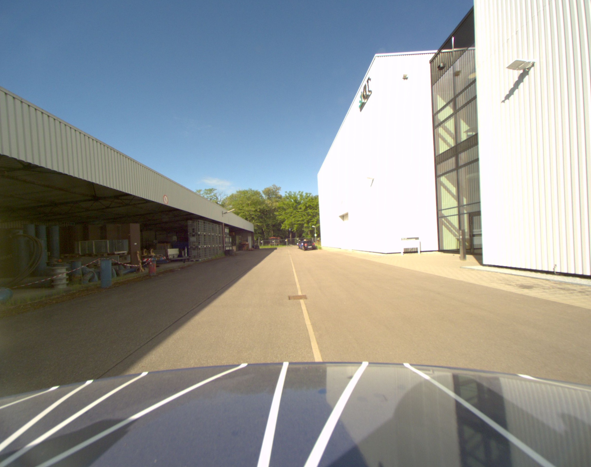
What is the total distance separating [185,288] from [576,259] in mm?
11343

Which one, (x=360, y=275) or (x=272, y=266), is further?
(x=272, y=266)

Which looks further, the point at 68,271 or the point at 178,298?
the point at 68,271

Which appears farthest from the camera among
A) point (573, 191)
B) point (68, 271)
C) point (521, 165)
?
point (68, 271)

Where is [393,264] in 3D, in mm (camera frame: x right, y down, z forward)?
(5138, 1682, 12510)

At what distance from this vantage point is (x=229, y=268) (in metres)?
14.8

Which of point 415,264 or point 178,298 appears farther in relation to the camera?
point 415,264

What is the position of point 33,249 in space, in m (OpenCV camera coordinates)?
(-9.95, 0.62, 8.48)

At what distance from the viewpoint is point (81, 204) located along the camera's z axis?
1675 cm

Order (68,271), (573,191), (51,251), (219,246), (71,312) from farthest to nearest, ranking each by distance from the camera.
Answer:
(219,246)
(51,251)
(68,271)
(573,191)
(71,312)

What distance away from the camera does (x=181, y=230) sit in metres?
45.8

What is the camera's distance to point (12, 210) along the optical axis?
1530cm

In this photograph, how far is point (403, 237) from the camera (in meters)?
16.5

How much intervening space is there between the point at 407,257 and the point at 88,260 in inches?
719

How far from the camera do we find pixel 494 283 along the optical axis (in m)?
6.96

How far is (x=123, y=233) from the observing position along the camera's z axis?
40.2 ft

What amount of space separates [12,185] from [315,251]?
88.3 feet

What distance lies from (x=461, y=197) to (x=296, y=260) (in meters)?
13.1

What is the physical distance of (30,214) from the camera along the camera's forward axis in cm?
1734

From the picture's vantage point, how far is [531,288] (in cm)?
618

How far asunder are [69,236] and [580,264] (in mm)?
20192

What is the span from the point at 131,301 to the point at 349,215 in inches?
900

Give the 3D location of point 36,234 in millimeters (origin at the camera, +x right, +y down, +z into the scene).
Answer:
(-11270, 66, 9764)
